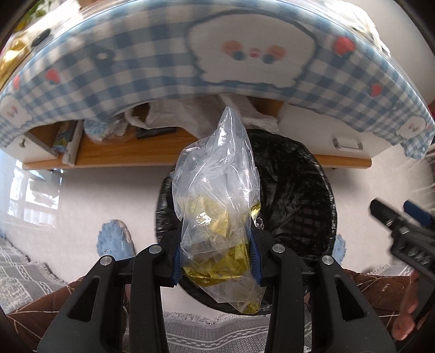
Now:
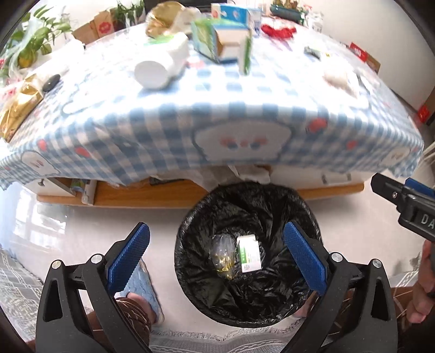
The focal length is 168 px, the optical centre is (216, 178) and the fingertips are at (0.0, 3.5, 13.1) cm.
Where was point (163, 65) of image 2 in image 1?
out of view
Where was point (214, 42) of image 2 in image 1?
out of view
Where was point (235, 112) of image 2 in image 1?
[244, 2]
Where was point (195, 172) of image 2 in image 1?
[188, 118]
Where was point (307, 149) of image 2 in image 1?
[330, 79]
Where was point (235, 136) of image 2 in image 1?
[242, 40]
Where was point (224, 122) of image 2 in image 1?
[230, 13]
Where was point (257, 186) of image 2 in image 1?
[262, 135]
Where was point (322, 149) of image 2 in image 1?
[346, 85]
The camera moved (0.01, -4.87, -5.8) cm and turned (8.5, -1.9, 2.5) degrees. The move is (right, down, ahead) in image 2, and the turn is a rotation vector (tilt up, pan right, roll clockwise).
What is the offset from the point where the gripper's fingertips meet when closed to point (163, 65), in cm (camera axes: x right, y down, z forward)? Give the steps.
In image 1: out of view, so can't triangulate
Estimated depth ≈ 11.6 cm
Right of the camera ≈ -4.6 cm
Down from the camera ≈ -9.8 cm
From the fingertips = (right, down, depth) - fingertips = (-4.6, -9.8, 11.6) - (0.0, 3.5, 13.1) = (-4.6, -13.3, -1.5) cm
Is that point where the fingertips would close? no
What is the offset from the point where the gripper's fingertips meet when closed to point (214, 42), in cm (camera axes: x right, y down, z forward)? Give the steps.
In image 1: out of view, so can't triangulate
Estimated depth ≈ 13.9 cm
Right of the camera ≈ -0.2 cm
Down from the camera ≈ -14.9 cm
From the fingertips = (right, down, depth) - fingertips = (-0.2, -14.9, 13.9) - (0.0, 3.5, 13.1) = (-0.2, -18.4, 0.8) cm
Is that point where the fingertips would close? no
